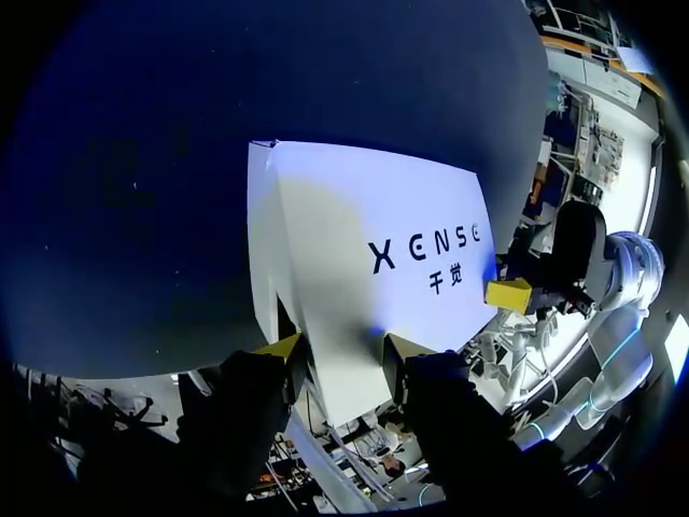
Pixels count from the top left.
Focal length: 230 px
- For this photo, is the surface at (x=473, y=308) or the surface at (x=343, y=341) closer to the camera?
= surface at (x=343, y=341)
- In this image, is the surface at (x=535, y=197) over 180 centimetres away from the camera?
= Yes.
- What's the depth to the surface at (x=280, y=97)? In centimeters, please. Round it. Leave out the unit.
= 11
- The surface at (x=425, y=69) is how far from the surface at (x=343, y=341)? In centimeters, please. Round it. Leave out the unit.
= 22
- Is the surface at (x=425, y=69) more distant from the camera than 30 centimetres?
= No.
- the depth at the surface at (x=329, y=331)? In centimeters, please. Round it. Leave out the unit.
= 9
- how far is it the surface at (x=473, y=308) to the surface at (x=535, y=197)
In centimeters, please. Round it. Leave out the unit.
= 423
